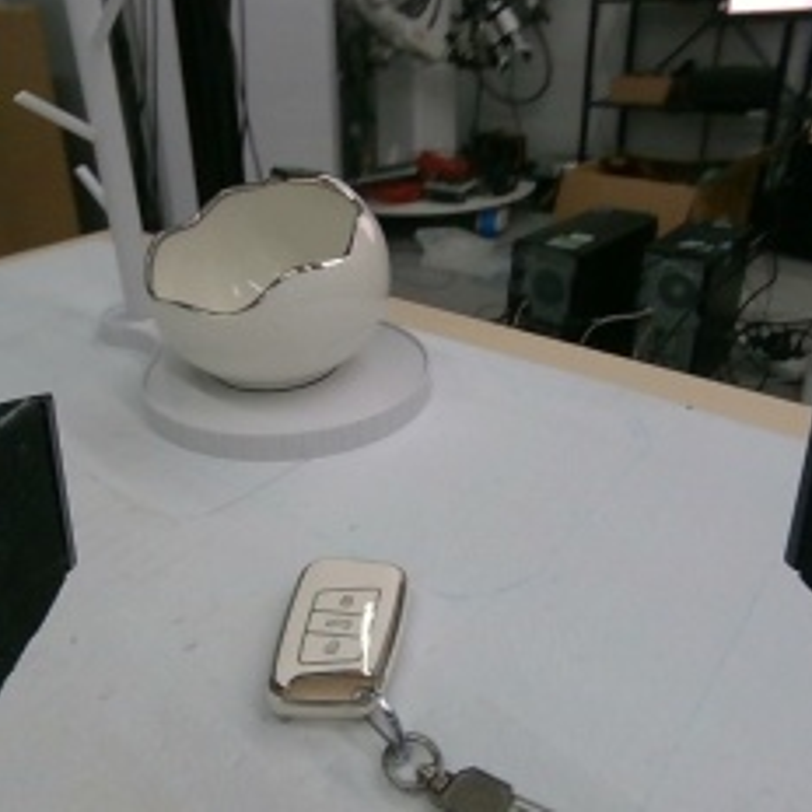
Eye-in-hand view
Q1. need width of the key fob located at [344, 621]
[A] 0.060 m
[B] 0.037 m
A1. B

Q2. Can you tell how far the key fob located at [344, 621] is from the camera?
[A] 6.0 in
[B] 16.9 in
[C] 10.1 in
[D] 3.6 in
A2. C

